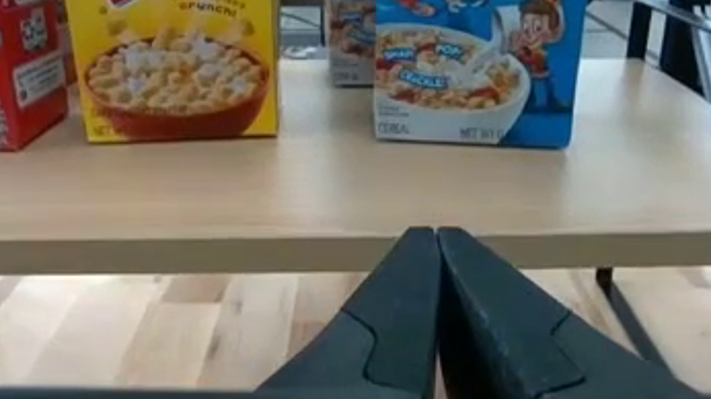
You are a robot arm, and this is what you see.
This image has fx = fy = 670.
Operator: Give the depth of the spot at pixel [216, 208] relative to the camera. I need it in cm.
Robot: 20.5 centimeters
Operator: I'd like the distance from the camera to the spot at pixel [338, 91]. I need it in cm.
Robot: 31.1 centimeters
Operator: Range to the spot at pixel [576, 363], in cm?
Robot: 6.3 centimeters
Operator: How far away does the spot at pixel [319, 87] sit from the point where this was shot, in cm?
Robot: 31.8 centimeters
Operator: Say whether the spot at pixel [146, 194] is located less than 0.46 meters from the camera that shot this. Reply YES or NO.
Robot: YES
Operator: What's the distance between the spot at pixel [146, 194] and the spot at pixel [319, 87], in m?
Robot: 0.125 meters
